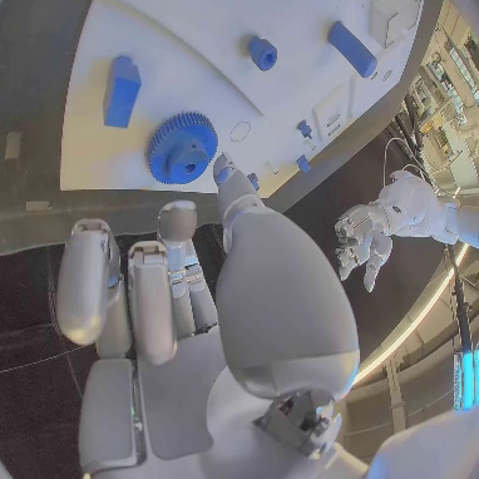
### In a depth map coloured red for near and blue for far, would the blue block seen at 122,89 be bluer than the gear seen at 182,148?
no

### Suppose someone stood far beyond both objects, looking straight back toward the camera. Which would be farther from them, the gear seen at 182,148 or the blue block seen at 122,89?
the blue block

